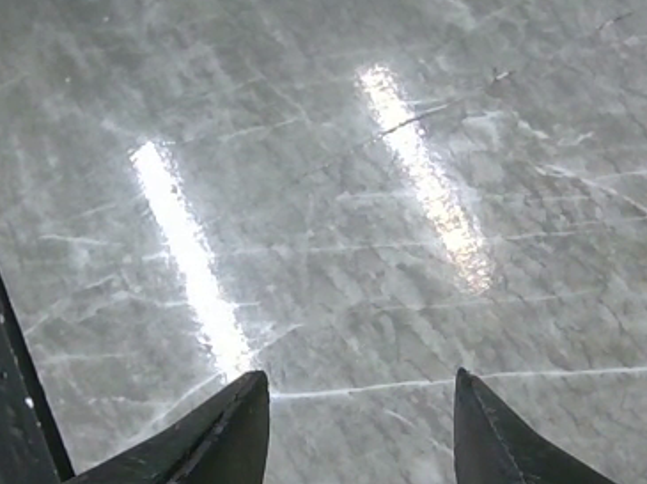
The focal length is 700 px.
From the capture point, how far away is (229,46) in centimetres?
43.0

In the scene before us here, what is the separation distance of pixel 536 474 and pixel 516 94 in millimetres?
334

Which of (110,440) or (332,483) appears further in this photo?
(110,440)

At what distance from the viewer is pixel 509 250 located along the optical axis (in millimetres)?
369

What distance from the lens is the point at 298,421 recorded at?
14.45 inches

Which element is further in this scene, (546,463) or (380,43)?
(380,43)

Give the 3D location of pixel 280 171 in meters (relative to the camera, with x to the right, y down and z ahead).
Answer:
(-0.023, -0.040, 0.404)

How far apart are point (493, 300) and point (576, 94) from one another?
125 millimetres

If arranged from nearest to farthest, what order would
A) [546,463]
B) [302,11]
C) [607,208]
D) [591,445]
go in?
[546,463] < [591,445] < [607,208] < [302,11]

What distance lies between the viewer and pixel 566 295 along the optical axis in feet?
1.173

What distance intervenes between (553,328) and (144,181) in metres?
0.246

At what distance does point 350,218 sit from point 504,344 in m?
0.109

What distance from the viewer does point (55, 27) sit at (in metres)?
0.455

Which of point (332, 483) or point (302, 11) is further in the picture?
point (302, 11)

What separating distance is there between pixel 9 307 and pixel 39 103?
12.5 centimetres

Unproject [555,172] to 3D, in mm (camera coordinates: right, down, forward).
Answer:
(127, -38, 375)

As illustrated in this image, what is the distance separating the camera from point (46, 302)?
1.347 feet

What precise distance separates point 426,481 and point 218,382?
0.405 feet

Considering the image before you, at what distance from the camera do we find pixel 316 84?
0.414 m

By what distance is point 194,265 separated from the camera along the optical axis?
0.400m

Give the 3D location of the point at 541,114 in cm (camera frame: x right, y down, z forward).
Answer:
(12.1, -7.1, 38.5)

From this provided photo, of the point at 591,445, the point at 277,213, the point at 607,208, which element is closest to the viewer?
the point at 591,445

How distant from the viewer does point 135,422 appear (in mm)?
383
